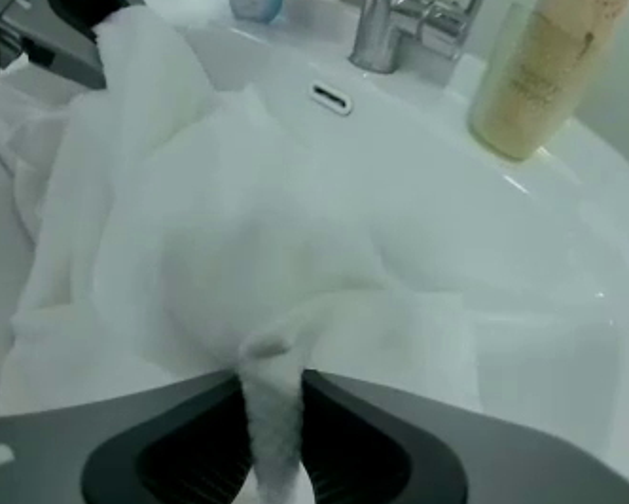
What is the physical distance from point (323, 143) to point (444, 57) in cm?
13.8

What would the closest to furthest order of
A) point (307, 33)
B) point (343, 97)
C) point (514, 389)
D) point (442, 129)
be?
1. point (514, 389)
2. point (442, 129)
3. point (343, 97)
4. point (307, 33)

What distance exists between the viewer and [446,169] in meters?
0.201

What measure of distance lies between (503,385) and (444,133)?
0.608 feet

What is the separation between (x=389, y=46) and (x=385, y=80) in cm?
3.2

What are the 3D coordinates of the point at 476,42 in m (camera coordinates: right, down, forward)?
(0.156, -0.190, 0.210)

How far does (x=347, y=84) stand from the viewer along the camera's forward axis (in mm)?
231

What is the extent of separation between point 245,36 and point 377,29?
0.158 metres

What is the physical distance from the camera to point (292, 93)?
26.0cm

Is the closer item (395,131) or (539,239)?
(539,239)

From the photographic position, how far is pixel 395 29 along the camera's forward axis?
207 mm

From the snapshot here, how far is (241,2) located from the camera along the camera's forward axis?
260 mm

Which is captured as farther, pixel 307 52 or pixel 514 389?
pixel 307 52

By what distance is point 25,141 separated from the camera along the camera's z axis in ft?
0.630

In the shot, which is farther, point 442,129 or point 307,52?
point 307,52

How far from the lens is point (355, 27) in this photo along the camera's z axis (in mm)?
266

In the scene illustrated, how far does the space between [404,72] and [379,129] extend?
0.085 m

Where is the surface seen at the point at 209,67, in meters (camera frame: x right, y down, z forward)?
(-0.137, -0.247, 0.319)

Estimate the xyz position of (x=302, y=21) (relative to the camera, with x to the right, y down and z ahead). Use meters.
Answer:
(-0.009, -0.282, 0.288)

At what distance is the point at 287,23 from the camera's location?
0.287m

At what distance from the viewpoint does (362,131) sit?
0.233 m

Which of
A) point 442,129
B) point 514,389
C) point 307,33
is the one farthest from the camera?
point 307,33
